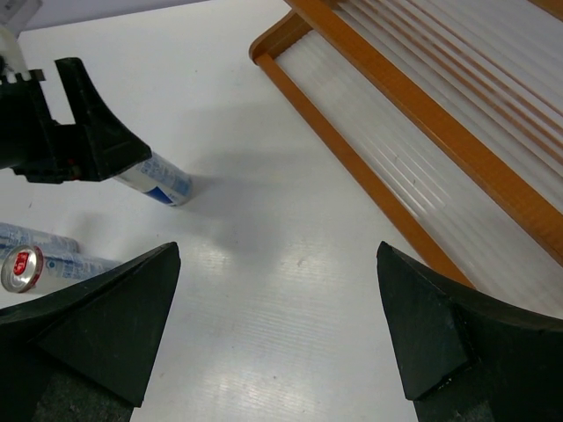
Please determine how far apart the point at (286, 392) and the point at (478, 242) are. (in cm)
around 25.8 cm
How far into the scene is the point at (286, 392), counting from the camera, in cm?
around 37.0 cm
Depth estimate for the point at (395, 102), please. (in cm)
around 26.3 cm
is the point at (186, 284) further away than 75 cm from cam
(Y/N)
N
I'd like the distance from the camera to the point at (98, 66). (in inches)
around 24.9 in
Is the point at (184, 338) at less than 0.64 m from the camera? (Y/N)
Y
